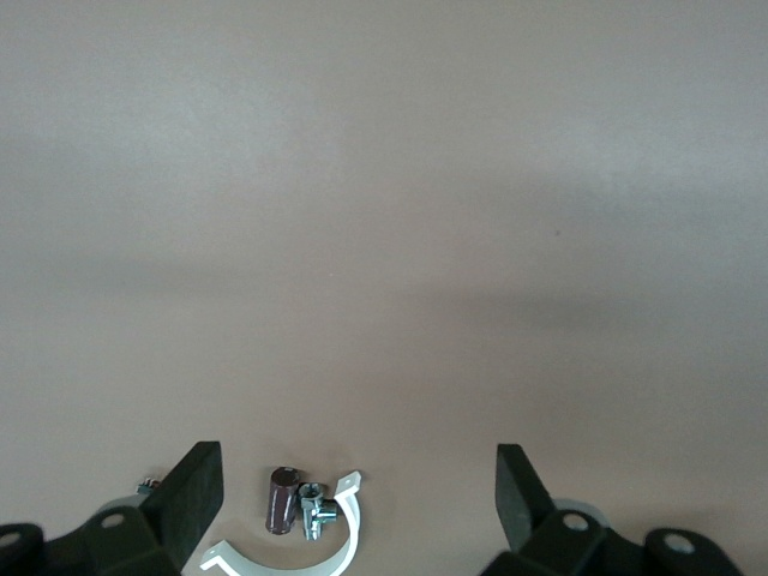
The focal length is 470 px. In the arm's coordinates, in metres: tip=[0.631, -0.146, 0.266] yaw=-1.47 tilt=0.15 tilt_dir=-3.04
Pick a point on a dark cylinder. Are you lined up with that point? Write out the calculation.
Dark cylinder: pixel (283, 483)
Spot straight below the gripper: (375, 291)
Error right in the image ≈ -0.097 m
Error up in the image ≈ -0.191 m
Image right, in the arm's axes = (cos(yaw), sin(yaw)) = (cos(-1.47), sin(-1.47)) = (0.101, -0.995)
Image up, in the arm's axes = (-sin(yaw), cos(yaw)) = (0.995, 0.101)
Move = error right × image right + error up × image up = -0.097 × (0.101, -0.995) + (-0.191) × (0.995, 0.101) = (-0.200, 0.077) m
Goal = tip + move = (0.631, -0.146) + (-0.200, 0.077) = (0.431, -0.069) m
Length of the move = √((-0.200)² + 0.077²) = 0.214 m
Lined up (within 0.02 m)? 0.214 ≥ 0.02, so no
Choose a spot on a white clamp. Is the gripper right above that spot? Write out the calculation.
White clamp: pixel (222, 557)
Spot straight below the gripper: (375, 291)
Error right in the image ≈ -0.170 m
Error up in the image ≈ -0.283 m
Image right, in the arm's axes = (cos(yaw), sin(yaw)) = (cos(-1.47), sin(-1.47)) = (0.101, -0.995)
Image up, in the arm's axes = (-sin(yaw), cos(yaw)) = (0.995, 0.101)
Move = error right × image right + error up × image up = -0.170 × (0.101, -0.995) + (-0.283) × (0.995, 0.101) = (-0.299, 0.141) m
Goal = tip + move = (0.631, -0.146) + (-0.299, 0.141) = (0.332, -0.005) m
Length of the move = √((-0.299)² + 0.141²) = 0.331 m
Lined up (within 0.02 m)? 0.331 ≥ 0.02, so no
